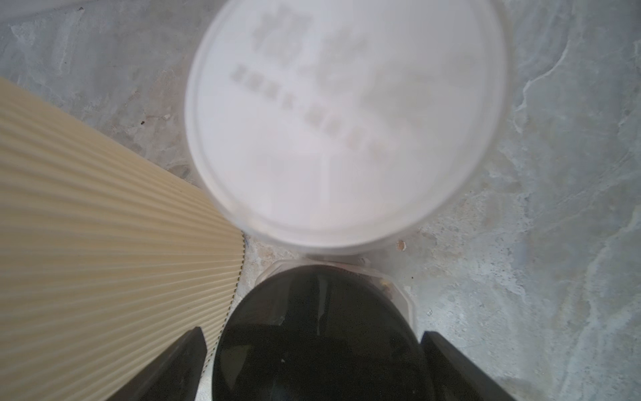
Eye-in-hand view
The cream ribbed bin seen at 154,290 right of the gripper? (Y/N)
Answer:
N
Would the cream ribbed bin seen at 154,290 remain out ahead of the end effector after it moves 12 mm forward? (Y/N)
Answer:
Y
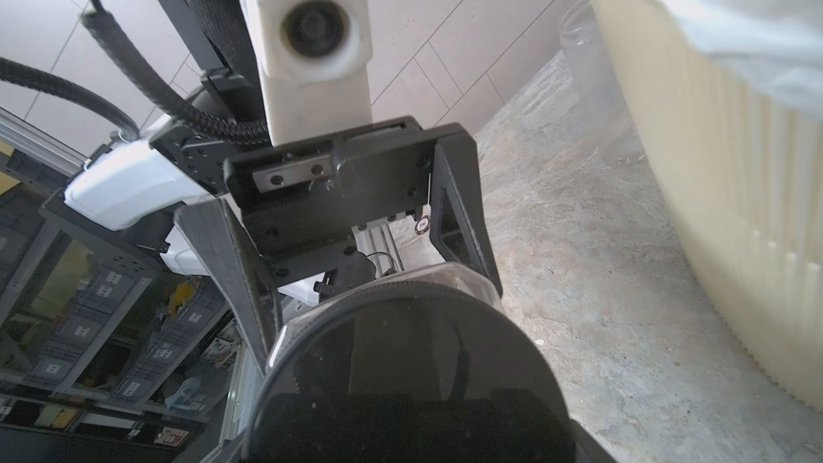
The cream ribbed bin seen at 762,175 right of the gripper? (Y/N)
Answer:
Y
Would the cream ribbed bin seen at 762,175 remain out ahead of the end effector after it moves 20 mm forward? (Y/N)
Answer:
Y
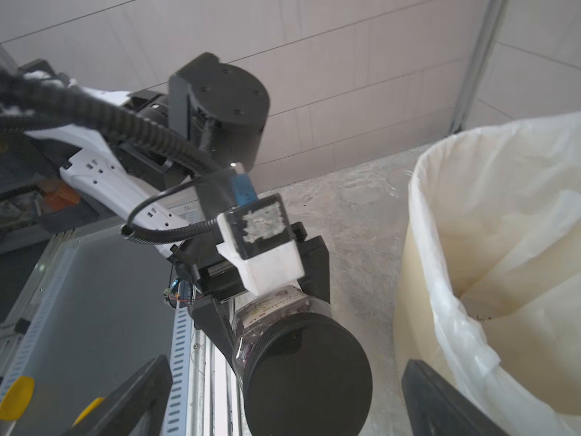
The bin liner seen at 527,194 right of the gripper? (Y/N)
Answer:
Y
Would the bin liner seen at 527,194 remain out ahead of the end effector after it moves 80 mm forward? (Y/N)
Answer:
Y
